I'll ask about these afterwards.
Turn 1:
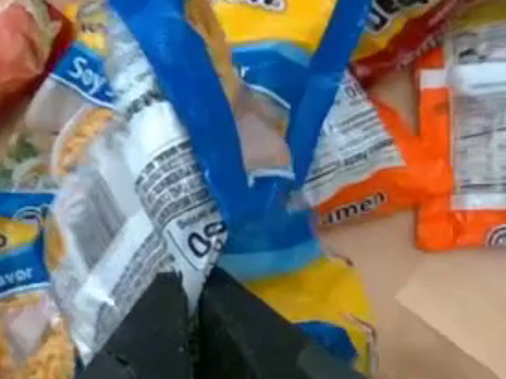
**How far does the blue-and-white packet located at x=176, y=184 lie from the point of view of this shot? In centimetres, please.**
9.9 cm

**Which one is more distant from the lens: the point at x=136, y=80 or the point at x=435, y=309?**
the point at x=435, y=309

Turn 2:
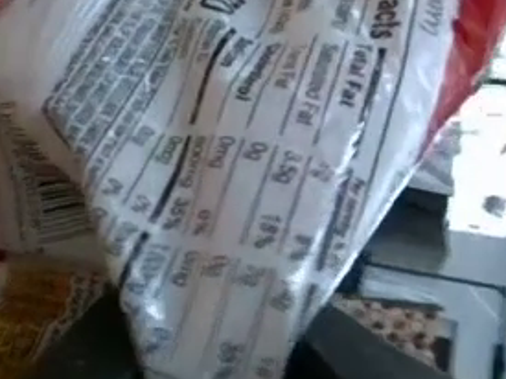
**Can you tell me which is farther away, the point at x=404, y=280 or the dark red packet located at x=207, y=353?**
the point at x=404, y=280

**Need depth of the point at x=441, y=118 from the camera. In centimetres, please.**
9.2 cm

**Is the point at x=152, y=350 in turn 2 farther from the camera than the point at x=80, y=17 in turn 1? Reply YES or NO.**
NO

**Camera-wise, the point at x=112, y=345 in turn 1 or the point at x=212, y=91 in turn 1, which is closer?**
the point at x=112, y=345 in turn 1

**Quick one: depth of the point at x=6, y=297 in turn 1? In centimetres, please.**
24.8 cm

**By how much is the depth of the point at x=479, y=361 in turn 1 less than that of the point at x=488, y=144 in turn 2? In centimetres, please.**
346.5 cm

